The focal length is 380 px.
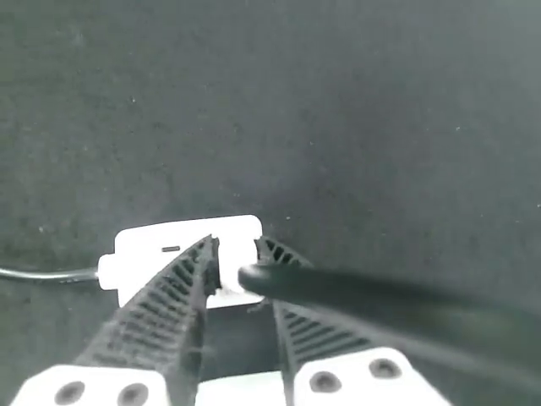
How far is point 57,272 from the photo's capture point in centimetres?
14.0

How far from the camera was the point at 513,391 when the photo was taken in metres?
0.168

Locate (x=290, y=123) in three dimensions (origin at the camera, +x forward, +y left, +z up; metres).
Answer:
(0.176, -0.011, 0.034)

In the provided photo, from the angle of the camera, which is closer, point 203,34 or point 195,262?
point 195,262

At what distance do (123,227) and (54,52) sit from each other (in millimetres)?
81

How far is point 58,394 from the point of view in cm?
7.1

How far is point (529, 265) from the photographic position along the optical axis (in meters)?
0.184

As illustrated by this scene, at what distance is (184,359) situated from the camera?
0.275 feet

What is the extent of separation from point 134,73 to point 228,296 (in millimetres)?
105

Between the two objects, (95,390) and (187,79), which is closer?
(95,390)

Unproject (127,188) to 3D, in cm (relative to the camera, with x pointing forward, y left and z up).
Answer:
(15.4, 5.6, 0.4)

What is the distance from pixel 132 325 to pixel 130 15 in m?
0.142

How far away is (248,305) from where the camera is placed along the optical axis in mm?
151

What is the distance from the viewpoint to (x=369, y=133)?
0.599ft

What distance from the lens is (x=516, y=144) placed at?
19.8 cm

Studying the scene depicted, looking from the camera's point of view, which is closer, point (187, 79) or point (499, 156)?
point (187, 79)

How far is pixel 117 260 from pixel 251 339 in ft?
0.195
